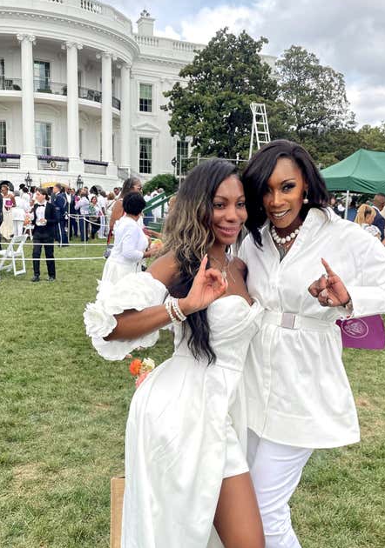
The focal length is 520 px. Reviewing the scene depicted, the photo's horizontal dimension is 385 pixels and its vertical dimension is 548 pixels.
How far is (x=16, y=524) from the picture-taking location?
347 centimetres

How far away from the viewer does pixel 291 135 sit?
36996 mm

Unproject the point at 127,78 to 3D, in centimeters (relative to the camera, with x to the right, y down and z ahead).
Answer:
(-500, -1522, 4189)

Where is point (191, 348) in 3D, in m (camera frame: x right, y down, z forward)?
(0.00, 0.32, 2.22)

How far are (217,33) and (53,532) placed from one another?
36.4 meters

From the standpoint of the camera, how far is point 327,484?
157 inches

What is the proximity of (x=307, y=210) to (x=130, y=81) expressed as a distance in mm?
44390

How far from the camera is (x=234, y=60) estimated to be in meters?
34.5

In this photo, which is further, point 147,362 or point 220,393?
point 147,362

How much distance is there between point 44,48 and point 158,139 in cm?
1119

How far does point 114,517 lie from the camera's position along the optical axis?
252 centimetres

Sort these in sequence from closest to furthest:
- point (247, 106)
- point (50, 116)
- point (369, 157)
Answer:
point (369, 157)
point (247, 106)
point (50, 116)

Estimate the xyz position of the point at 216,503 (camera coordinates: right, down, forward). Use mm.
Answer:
(96, 920, 2059)

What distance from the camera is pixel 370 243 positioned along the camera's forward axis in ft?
7.81

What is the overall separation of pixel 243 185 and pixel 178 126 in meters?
33.8

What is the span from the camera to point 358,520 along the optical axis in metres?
3.45

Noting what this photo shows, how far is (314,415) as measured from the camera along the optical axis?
228 cm

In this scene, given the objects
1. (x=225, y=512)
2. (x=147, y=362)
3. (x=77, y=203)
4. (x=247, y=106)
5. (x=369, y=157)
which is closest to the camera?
(x=225, y=512)

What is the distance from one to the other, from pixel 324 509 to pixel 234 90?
33.8 meters

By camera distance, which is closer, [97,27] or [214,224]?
[214,224]

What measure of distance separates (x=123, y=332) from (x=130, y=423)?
388 mm

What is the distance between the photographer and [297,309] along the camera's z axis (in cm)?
234

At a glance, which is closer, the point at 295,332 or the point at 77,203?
the point at 295,332
